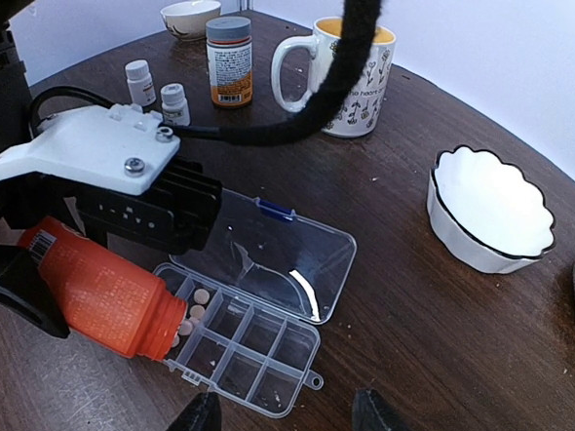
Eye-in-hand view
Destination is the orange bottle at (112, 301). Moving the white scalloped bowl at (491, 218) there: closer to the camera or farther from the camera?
closer

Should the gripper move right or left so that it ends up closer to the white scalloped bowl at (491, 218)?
right

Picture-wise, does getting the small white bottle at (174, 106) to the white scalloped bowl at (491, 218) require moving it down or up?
down

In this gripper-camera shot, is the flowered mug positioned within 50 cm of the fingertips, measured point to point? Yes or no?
Yes

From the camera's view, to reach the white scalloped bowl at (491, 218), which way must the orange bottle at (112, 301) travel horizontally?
right

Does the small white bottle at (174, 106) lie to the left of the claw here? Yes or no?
Yes

